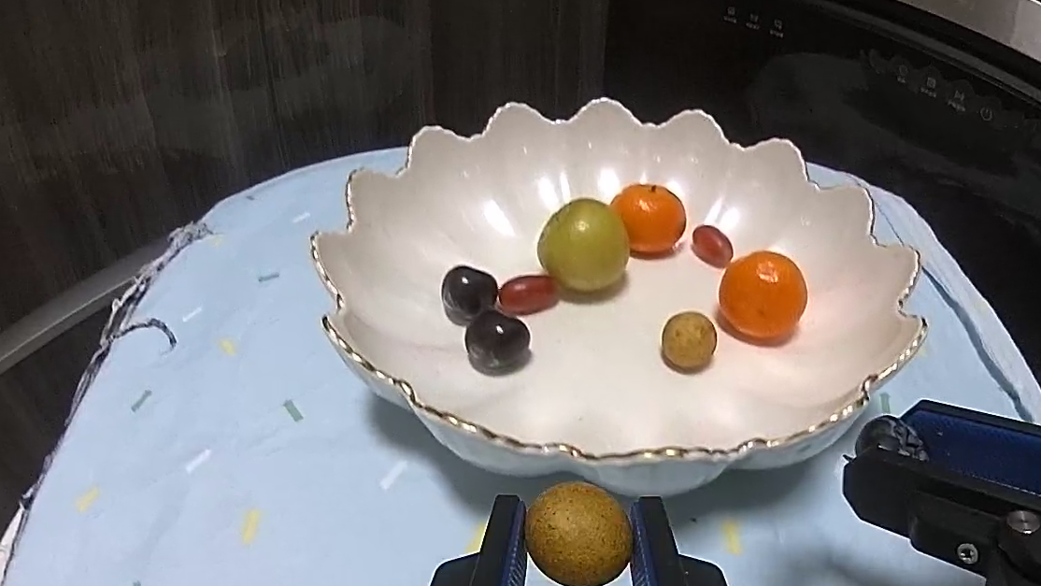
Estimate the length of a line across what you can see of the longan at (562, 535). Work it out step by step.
Actual size ≈ 2.2 cm
Opposite edges: (524, 535), (632, 535)
Size in pixels = 632 - 524 = 108 px
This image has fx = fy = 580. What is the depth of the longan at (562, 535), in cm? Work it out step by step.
Distance = focal length * actual size / size in pixels = 580 * 2.2 / 108 = 11.8 cm
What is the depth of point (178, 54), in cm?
35.2
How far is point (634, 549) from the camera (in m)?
0.112
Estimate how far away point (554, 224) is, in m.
0.283
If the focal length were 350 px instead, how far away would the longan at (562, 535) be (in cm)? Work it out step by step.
Distance = focal length * actual size / size in pixels = 350 * 2.2 / 108 = 7.1 cm
